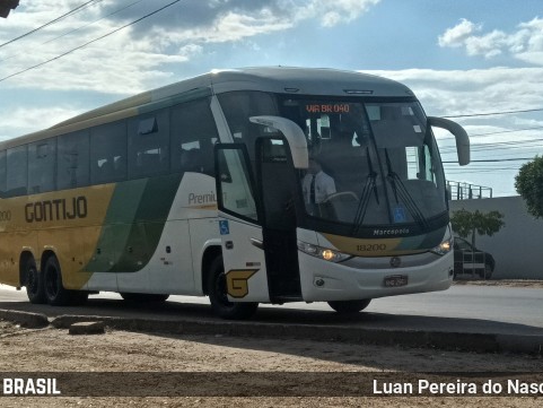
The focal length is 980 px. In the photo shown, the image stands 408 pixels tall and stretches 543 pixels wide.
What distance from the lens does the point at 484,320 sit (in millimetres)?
13684

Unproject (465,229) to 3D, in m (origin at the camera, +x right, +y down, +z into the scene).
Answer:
(9.23, 1.23, 46.80)

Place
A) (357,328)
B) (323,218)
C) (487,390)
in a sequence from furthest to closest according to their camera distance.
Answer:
(323,218) > (357,328) > (487,390)

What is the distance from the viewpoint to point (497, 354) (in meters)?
9.33

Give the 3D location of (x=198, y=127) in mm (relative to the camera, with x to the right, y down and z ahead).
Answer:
(-1144, -1197, 15253)

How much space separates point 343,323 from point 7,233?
443 inches

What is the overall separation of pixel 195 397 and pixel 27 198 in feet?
49.7

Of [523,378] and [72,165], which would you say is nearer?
[523,378]

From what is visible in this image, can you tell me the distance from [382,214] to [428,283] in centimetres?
120

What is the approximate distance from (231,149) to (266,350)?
15.0 ft

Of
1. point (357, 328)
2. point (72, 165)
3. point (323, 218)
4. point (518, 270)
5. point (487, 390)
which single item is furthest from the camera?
point (518, 270)

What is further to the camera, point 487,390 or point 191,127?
point 191,127

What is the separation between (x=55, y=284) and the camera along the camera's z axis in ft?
67.8

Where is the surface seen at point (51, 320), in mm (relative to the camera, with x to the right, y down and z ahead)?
(-3262, 1723, 14457)

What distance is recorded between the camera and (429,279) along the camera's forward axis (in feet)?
45.4

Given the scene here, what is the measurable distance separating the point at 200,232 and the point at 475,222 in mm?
32931

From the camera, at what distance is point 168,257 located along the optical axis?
16186 mm

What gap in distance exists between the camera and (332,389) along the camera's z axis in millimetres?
7293

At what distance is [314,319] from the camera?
593 inches

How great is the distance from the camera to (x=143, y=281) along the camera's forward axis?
1708 centimetres

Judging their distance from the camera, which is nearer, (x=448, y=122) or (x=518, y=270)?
(x=448, y=122)

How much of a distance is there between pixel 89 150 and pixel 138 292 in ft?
10.3

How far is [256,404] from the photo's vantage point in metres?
6.74
